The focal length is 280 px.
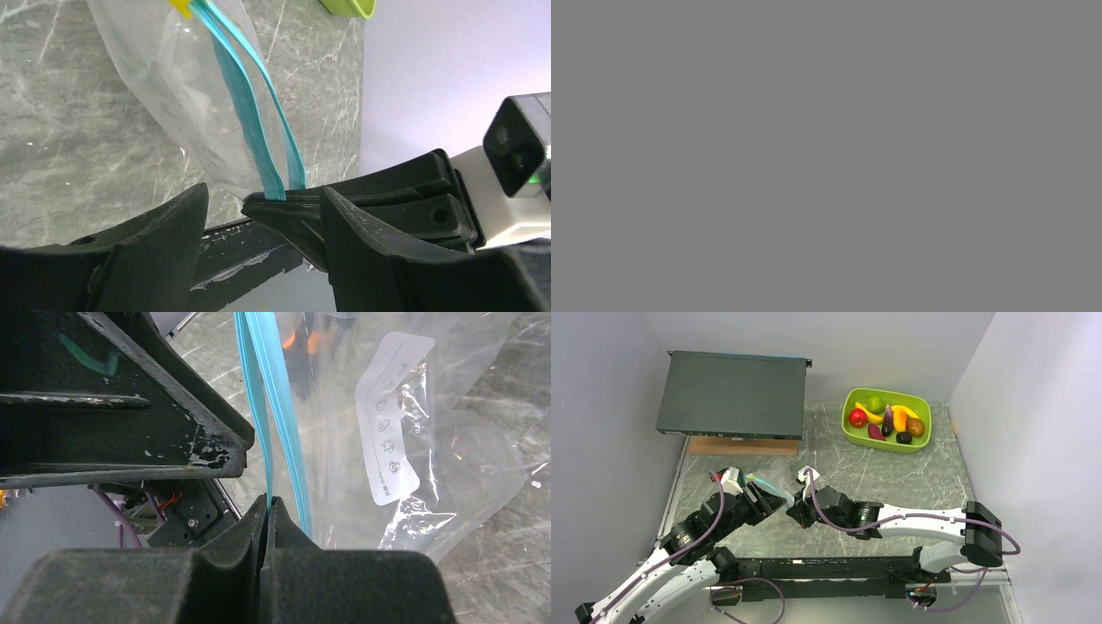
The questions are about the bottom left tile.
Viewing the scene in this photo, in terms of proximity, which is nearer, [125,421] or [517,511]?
[125,421]

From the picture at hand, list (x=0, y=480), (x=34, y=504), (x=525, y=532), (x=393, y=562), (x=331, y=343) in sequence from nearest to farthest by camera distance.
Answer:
(x=393, y=562), (x=0, y=480), (x=525, y=532), (x=331, y=343), (x=34, y=504)

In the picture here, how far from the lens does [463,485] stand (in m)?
0.277

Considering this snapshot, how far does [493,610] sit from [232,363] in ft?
1.402

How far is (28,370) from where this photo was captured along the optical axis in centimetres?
7.9

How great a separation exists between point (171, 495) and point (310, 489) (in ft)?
0.630

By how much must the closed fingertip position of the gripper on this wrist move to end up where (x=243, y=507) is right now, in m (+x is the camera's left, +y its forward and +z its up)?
(0.041, 0.209, -0.033)

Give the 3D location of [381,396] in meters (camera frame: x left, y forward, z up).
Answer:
(-0.119, 0.332, 0.083)

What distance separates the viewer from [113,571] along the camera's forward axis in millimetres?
32

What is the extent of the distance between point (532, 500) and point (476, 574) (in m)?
0.085

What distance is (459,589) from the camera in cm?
25.7

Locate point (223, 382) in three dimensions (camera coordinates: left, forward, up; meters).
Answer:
(0.086, 0.427, 0.128)

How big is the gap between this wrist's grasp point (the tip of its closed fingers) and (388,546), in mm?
191

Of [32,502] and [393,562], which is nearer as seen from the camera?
[393,562]

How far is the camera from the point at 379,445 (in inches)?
12.49

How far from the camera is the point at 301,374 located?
1.241 ft

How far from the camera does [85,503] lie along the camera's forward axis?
1.505ft

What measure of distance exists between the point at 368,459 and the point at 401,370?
114 mm

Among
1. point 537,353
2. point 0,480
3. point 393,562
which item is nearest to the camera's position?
point 393,562

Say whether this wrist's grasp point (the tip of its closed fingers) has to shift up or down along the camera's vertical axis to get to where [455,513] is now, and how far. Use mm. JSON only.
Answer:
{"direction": "down", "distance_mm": 27}

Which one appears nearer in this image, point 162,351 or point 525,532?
point 162,351

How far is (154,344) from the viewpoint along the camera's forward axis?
83mm

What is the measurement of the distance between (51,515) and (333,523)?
1.602 ft

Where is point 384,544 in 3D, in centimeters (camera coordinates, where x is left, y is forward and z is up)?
(-10.8, 28.9, -8.0)

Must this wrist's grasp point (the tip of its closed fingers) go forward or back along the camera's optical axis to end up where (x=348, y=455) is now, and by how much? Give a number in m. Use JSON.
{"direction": "forward", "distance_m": 0.178}

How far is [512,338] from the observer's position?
296mm
